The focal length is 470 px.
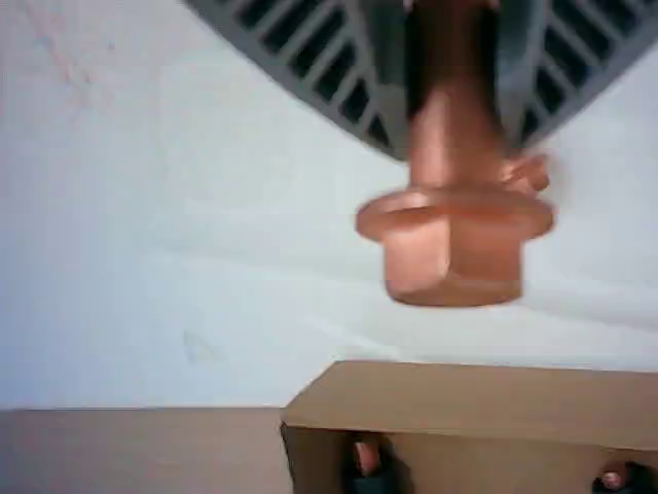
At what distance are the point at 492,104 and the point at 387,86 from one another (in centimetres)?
2.4

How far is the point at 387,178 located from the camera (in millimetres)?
349

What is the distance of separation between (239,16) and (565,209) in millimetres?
358

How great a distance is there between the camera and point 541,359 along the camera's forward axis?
13.79 inches

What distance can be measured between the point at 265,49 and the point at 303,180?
0.913 ft

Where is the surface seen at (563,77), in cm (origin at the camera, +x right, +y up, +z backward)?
(3.8, 2.5, -7.2)

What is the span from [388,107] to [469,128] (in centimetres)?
1.6

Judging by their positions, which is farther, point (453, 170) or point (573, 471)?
point (573, 471)

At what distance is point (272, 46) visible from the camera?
7.1 cm

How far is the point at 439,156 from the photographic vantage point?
8.2 centimetres

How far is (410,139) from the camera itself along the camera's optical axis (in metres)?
0.087

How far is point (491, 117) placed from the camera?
3.34 inches

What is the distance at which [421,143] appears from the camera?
0.084 m

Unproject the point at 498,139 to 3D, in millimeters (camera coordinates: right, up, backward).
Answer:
(33, 18, -85)

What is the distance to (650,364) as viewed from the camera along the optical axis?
35.4cm

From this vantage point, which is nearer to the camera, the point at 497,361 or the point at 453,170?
the point at 453,170

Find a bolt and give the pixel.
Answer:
(452,237)
